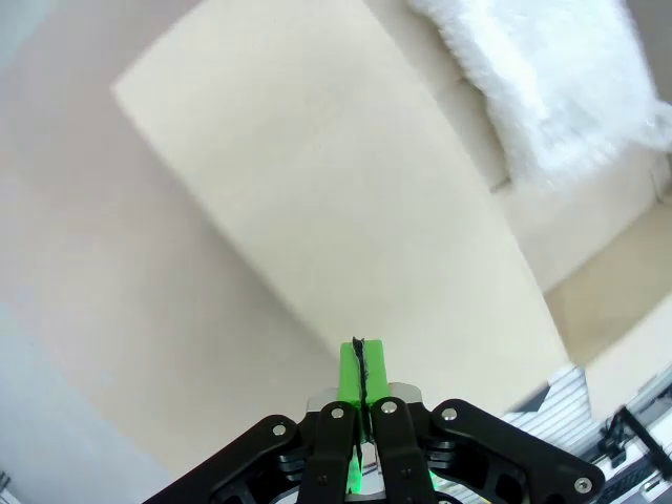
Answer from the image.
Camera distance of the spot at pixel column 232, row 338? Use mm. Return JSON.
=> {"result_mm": 346}
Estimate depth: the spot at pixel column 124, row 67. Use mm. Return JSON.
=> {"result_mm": 253}
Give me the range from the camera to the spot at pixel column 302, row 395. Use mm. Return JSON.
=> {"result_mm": 373}
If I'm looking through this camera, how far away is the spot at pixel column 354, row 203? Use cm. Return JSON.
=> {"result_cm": 19.5}
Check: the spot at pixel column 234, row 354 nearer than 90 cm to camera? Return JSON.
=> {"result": true}
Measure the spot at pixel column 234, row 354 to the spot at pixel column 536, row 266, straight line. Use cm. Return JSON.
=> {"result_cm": 30.2}
